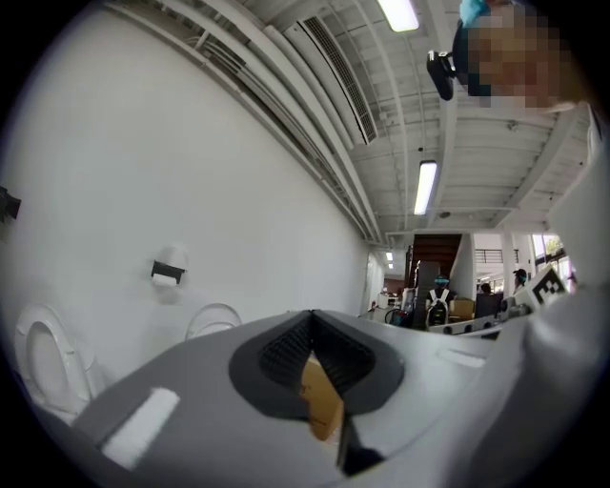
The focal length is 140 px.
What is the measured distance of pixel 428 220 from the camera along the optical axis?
250.4 centimetres

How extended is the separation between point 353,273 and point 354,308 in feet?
3.242

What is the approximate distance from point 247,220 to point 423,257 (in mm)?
4055

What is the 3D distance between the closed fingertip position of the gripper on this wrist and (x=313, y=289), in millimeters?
1756

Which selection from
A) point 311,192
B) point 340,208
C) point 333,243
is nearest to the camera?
point 311,192

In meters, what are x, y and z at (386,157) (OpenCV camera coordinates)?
(1.040, -1.115, 1.573)

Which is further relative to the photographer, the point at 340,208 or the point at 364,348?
the point at 340,208

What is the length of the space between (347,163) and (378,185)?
97.7 centimetres

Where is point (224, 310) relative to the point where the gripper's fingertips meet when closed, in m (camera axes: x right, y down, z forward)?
(-0.473, 0.328, 0.597)

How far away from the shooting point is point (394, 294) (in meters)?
4.656

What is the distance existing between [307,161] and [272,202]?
684mm

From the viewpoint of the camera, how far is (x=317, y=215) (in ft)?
6.074

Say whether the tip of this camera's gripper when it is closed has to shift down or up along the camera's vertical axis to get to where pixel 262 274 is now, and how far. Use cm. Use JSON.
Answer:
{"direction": "down", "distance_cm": 20.5}

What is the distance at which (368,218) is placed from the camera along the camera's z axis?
2.705 m

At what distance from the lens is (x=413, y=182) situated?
180.7 centimetres

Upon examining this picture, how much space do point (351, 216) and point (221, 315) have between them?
2.720 metres

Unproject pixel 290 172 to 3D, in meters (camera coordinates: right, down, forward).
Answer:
(-0.171, -0.745, 1.408)

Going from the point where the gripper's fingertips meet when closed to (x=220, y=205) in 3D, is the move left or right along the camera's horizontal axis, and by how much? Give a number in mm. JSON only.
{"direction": "left", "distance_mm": 579}

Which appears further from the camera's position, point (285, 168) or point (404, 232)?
point (404, 232)

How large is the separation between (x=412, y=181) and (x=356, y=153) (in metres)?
0.975

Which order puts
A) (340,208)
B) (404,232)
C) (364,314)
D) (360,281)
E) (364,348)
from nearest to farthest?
(364,348) → (340,208) → (404,232) → (360,281) → (364,314)

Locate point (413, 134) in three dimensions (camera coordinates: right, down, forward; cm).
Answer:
(118.8, -121.0, 115.5)

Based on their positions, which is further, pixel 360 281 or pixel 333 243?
pixel 360 281

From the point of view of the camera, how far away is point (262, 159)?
3.658 feet

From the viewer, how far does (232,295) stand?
0.929 metres

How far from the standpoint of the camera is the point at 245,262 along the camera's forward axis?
1023mm

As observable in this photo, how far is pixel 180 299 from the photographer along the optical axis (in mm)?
647
